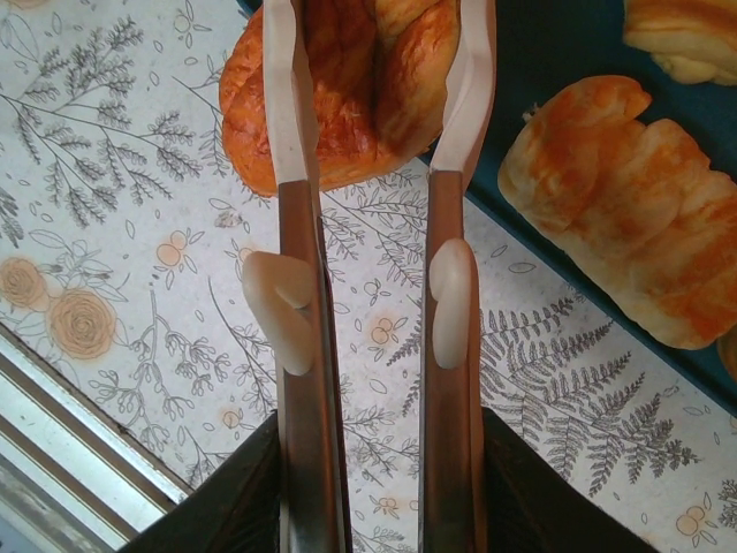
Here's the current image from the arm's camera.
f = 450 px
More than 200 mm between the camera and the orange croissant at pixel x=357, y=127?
No
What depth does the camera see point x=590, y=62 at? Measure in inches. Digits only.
7.5
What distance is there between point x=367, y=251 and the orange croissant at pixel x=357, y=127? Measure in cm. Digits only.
9.1
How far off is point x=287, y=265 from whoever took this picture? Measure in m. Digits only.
0.078
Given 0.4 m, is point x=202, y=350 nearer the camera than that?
Yes
